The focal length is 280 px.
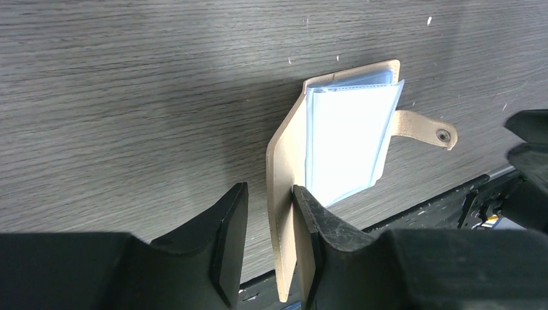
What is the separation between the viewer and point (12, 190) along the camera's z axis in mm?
124

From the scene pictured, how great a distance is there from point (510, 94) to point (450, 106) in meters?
0.105

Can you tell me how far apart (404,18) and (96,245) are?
21.2 cm

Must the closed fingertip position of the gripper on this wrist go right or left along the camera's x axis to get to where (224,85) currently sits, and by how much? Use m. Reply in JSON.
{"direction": "left", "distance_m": 0.023}

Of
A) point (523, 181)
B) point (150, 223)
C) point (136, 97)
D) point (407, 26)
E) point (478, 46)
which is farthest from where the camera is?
point (523, 181)

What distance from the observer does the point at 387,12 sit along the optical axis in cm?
17.6

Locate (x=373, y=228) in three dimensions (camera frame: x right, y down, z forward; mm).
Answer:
(104, 77, 291)

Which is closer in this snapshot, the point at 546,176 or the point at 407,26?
the point at 546,176

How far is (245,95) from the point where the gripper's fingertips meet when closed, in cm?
5.4

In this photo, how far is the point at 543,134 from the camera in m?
0.164

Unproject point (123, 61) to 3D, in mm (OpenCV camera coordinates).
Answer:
(-66, -42, 122)

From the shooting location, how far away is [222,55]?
141 millimetres

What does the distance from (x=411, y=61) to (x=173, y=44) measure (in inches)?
6.64

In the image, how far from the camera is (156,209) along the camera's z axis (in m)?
0.162

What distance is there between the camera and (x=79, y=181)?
0.445 ft

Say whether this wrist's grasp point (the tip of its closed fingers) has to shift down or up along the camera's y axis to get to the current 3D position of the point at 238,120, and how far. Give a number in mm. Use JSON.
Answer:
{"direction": "up", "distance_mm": 39}

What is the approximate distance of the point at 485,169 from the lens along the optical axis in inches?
14.10

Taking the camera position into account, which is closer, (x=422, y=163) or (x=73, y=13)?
(x=73, y=13)

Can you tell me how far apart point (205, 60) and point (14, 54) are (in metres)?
0.073

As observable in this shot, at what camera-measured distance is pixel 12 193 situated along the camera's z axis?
125mm

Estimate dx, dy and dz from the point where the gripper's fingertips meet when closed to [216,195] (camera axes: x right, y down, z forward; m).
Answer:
(-0.034, 0.007, 0.029)

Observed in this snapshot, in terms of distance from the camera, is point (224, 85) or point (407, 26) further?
point (407, 26)

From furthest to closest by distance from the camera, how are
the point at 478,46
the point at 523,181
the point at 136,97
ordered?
the point at 523,181, the point at 478,46, the point at 136,97

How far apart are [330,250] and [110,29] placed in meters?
0.121

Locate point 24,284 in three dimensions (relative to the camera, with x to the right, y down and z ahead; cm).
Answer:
(-2.7, 1.4, 3.0)

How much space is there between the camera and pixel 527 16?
0.248 m

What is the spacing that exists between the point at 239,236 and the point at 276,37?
0.340 feet
